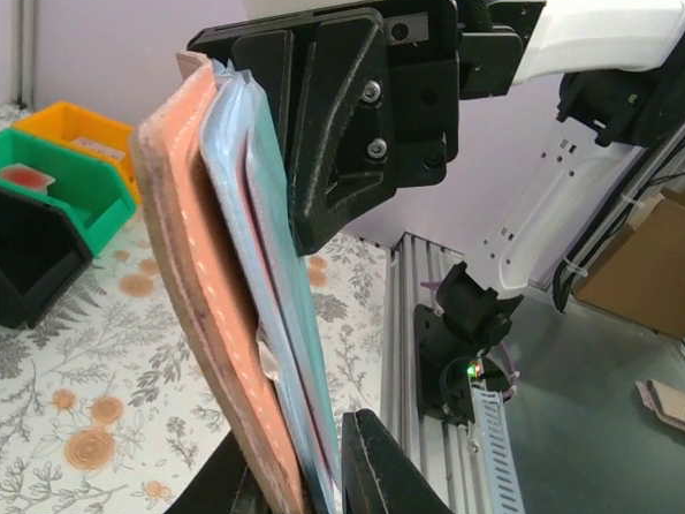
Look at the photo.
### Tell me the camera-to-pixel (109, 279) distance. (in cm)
approximately 56.7 cm

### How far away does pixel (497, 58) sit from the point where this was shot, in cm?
approximately 27.5 cm

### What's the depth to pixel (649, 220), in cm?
approximately 86.8 cm

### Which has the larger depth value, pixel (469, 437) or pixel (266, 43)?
pixel (469, 437)

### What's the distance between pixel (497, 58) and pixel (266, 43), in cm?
approximately 16.2 cm

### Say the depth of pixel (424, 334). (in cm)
approximately 69.4 cm

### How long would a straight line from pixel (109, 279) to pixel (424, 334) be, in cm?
approximately 41.3 cm

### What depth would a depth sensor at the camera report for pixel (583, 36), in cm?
approximately 33.6 cm

